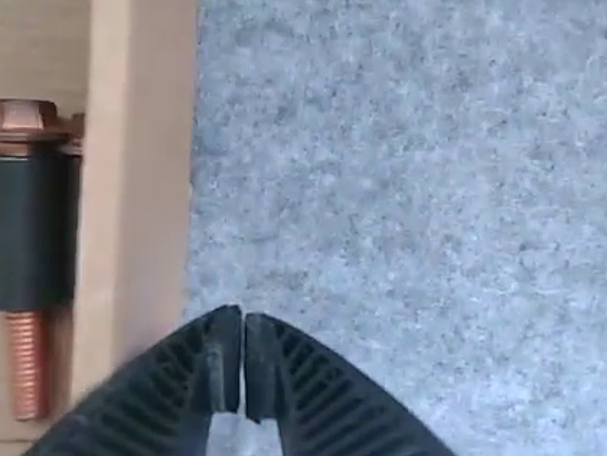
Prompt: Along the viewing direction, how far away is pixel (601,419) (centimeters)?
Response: 16.8 cm

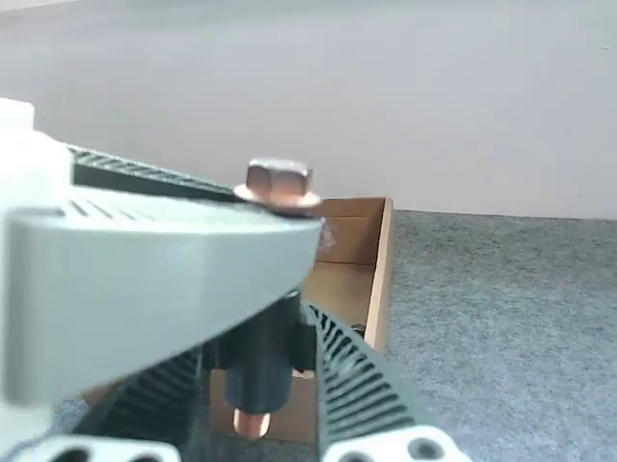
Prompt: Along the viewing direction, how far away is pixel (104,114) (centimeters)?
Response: 51.7 cm

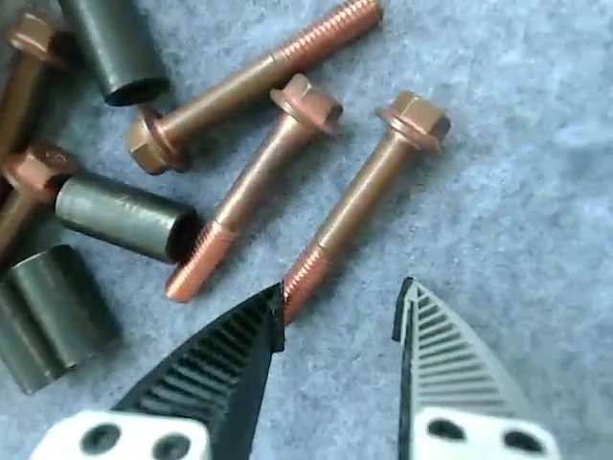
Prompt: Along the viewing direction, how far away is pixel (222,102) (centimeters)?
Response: 11.2 cm

